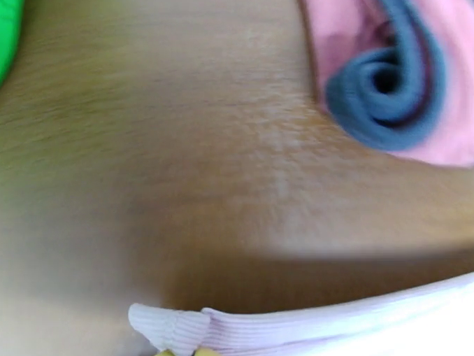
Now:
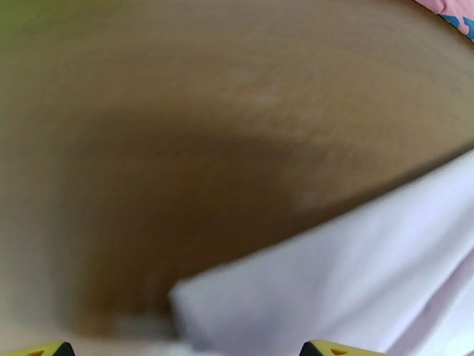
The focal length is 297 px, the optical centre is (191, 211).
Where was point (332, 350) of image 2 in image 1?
on the gripper
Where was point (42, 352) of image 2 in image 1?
on the gripper
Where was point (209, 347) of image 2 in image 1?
out of view
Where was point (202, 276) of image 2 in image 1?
out of view
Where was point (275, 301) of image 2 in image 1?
out of view
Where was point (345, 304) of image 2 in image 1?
out of view
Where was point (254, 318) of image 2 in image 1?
out of view
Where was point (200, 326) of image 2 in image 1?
out of view
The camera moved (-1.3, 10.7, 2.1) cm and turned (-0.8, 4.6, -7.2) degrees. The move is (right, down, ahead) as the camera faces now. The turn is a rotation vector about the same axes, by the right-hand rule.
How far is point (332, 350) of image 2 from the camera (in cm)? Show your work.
In image 1: it moves with the camera, so can't triangulate
Depth by eye ≈ 7.7 cm
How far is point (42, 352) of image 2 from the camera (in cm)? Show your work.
In image 1: it moves with the camera, so can't triangulate
Depth by eye ≈ 7.6 cm
